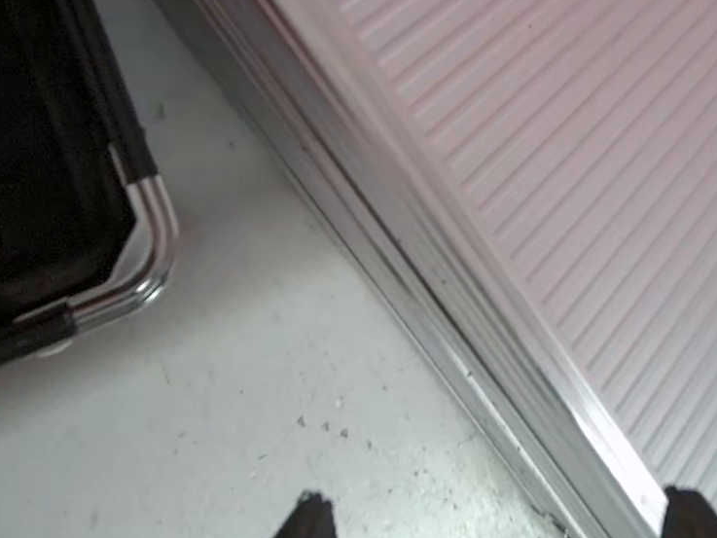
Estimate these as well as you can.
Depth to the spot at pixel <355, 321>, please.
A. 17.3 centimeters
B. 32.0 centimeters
A
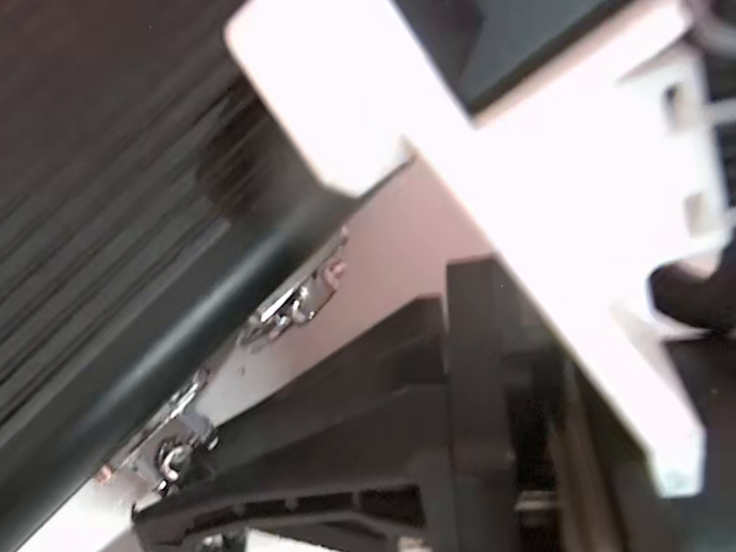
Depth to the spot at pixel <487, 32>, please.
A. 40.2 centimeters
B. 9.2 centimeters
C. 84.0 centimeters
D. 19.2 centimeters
B
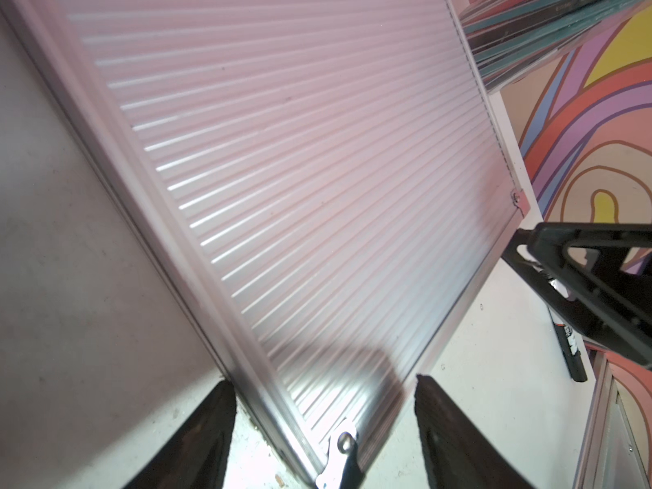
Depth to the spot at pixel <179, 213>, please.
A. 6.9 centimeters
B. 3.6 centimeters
A
